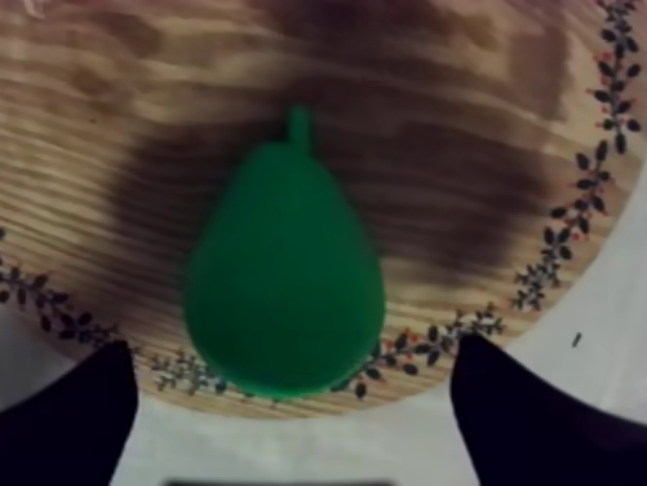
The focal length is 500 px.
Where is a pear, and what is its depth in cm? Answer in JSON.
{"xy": [286, 291], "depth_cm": 13.8}
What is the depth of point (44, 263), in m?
0.177
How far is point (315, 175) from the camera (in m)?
0.151
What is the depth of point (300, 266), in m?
0.138
